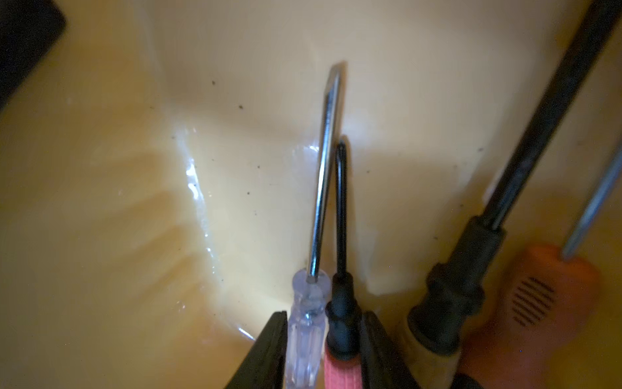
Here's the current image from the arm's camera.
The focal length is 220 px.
1. Pixel (341, 61) vs pixel (376, 272): is the first one farther from the camera?
No
2. Distance of pixel (341, 61) relative to pixel (514, 99)?
Roughly 0.049 m
3. If you stretched a string from pixel (348, 224) straight to pixel (459, 55), how long would it be?
Roughly 0.067 m
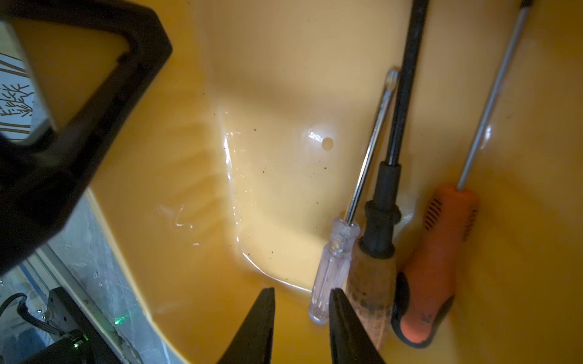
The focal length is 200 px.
4. Pixel (290, 186) vs pixel (483, 99): is the first one farther from the camera?
Yes
5. Distance of pixel (442, 21) relative to pixel (511, 84)?
Roughly 0.034 m
6. If you stretched a string from pixel (269, 331) straight to pixel (441, 108), how long would it be?
Roughly 0.110 m
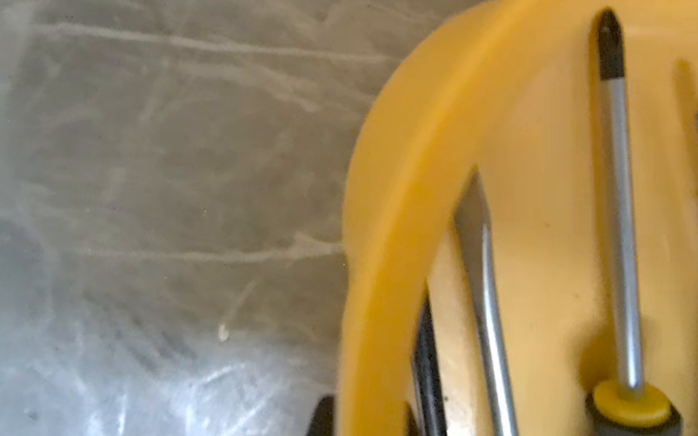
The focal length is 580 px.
7. Distance of pixel (368, 36) relative to pixel (246, 29)?
Roughly 0.023 m
8. If you stretched a string from pixel (172, 171) straight to pixel (349, 44), how long would it be?
Roughly 0.039 m
